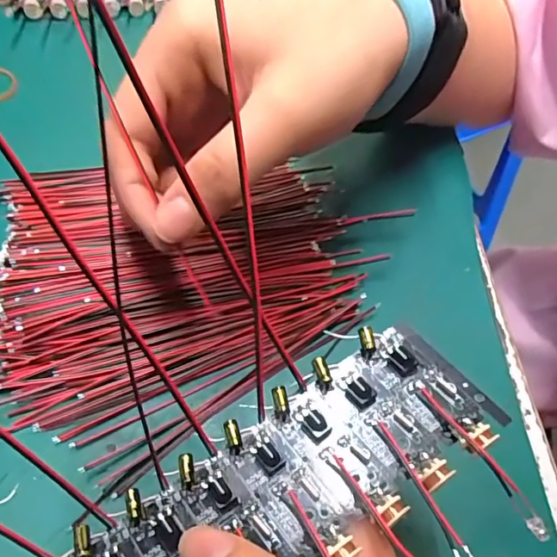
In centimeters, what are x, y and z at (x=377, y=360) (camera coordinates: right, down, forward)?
(2.8, 2.5, 15.0)

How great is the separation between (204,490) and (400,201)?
0.657ft

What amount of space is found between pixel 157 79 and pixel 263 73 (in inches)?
1.33

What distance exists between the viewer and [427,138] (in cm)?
30.0

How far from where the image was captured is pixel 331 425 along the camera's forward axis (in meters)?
0.138

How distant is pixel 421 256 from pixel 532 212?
0.906 meters

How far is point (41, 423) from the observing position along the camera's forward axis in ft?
0.602

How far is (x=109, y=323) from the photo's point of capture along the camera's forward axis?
205mm

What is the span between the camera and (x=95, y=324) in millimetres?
204

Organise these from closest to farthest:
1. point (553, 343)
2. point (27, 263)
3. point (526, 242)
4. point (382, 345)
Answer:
point (382, 345), point (27, 263), point (553, 343), point (526, 242)

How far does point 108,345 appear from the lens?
20.1cm

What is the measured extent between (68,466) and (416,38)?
0.664ft

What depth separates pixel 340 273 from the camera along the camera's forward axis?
0.772 feet

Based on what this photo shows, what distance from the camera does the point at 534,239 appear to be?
106.0 centimetres

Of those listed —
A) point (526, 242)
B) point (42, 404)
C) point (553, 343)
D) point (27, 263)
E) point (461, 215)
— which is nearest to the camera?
point (42, 404)

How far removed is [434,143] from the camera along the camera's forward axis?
0.302 meters

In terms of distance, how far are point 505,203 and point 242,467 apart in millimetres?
1036

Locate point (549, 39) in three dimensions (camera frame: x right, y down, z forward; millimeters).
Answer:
(133, -114, 289)

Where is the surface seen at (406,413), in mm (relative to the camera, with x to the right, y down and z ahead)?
(35, 38, 140)

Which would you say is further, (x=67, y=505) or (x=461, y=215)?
(x=461, y=215)

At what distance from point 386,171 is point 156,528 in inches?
8.80

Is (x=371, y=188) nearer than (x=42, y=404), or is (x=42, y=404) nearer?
(x=42, y=404)

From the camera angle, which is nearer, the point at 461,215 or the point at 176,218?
the point at 176,218
